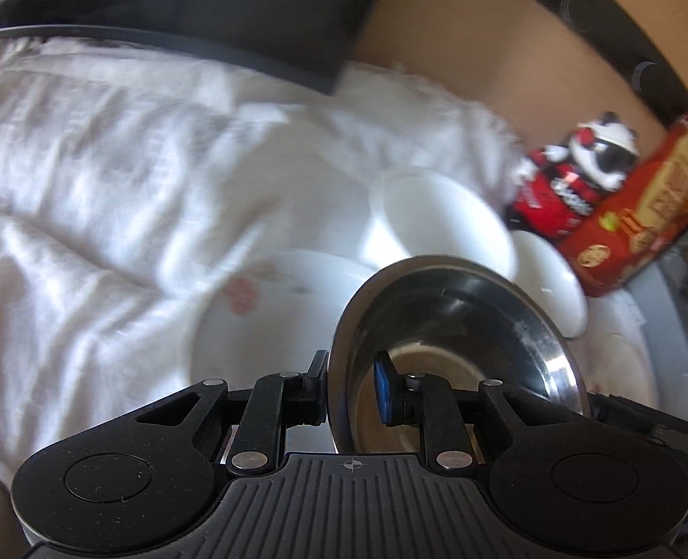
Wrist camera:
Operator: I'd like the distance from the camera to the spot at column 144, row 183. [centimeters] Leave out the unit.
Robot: 25.0
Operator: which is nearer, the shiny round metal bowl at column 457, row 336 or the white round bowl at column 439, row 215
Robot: shiny round metal bowl
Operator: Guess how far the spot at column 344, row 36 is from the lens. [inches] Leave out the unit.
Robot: 11.0
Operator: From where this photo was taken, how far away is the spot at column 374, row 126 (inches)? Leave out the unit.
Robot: 15.6
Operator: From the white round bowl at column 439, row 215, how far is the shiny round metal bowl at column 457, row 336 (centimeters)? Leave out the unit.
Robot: 18.6
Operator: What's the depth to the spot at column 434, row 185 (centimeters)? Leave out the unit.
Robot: 33.2
